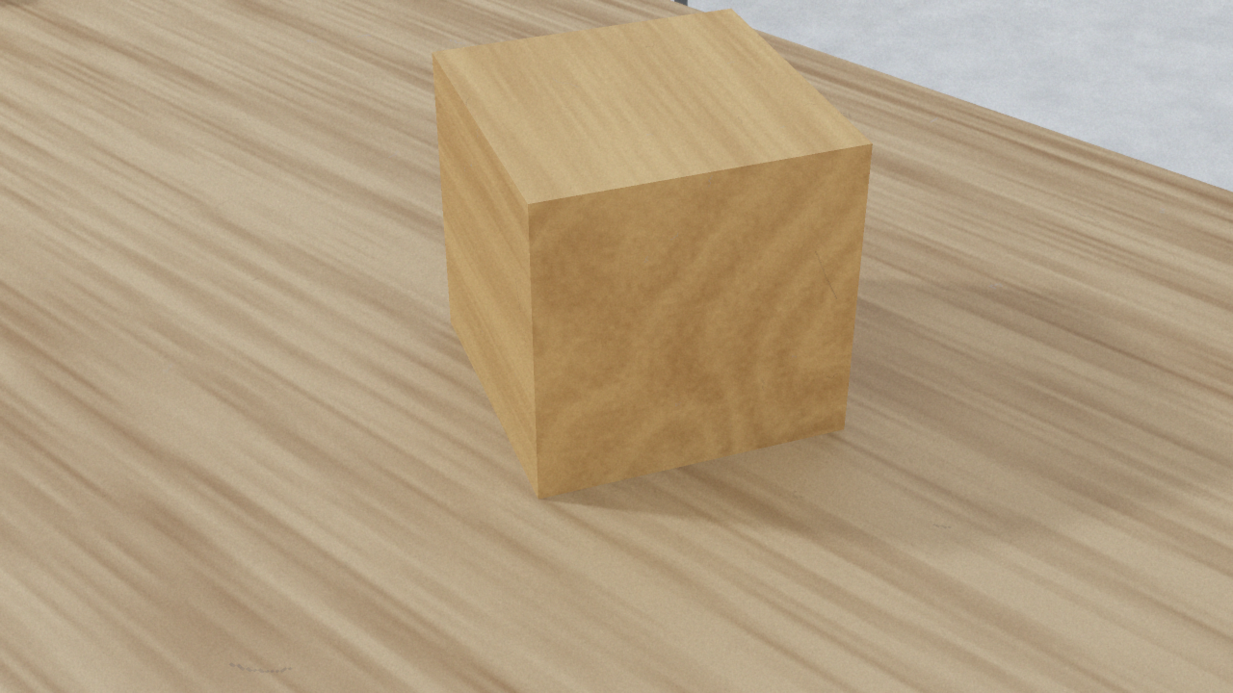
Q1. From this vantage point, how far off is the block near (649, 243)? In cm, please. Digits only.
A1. 26.6

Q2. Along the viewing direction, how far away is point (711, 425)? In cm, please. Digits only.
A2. 29.3

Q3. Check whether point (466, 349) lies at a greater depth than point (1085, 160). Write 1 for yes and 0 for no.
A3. 0

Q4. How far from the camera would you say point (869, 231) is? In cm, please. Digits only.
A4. 36.4

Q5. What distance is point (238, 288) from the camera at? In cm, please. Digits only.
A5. 34.5

